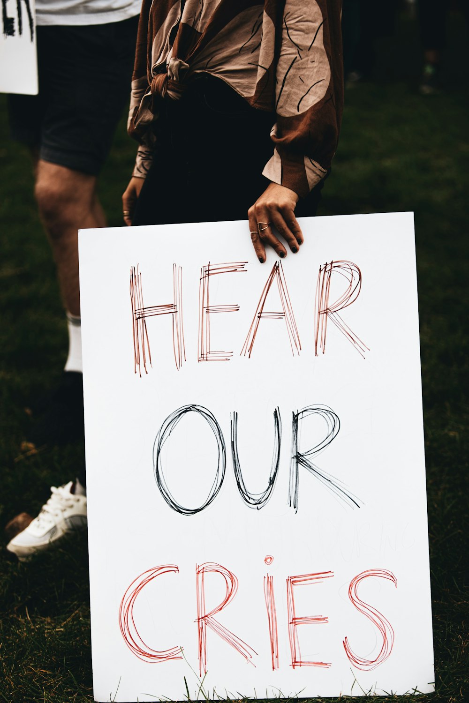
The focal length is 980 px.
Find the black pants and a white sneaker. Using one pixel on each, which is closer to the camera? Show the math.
Black pants: at (209, 159), depth ≈ 172.7 cm
White sneaker: at (53, 520), depth ≈ 206.8 cm
Depths: 172.7 < 206.8
Answer: black pants
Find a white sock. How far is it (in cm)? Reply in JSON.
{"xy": [74, 344], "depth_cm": 244.0}
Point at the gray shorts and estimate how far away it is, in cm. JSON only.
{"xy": [77, 93], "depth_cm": 219.9}
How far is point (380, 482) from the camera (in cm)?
167.1
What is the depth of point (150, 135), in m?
1.853
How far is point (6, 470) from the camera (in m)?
2.283
